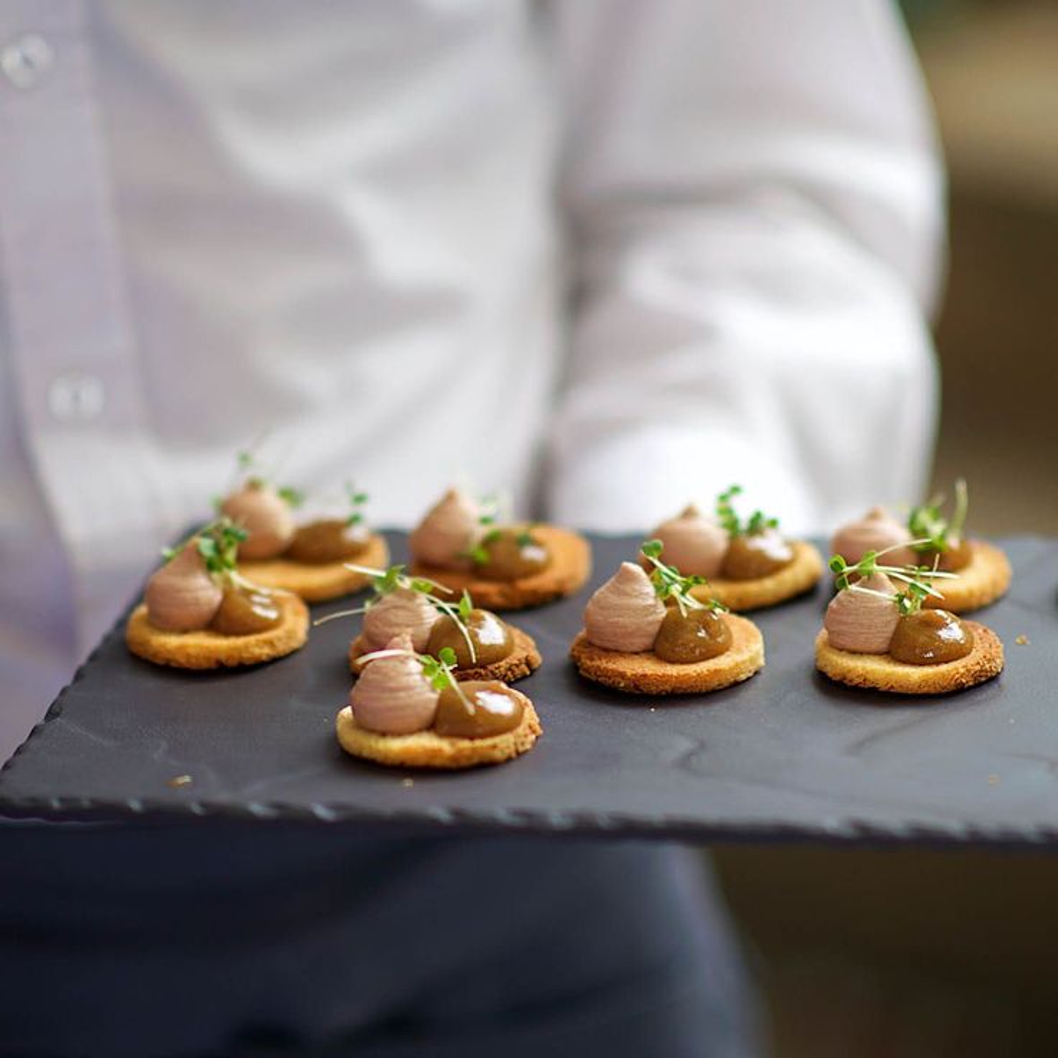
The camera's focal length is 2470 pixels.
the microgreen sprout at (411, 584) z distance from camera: 0.572 meters
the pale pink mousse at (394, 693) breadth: 0.019 meters
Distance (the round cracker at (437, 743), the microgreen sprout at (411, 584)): 0.053 meters
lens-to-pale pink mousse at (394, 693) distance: 0.539 meters
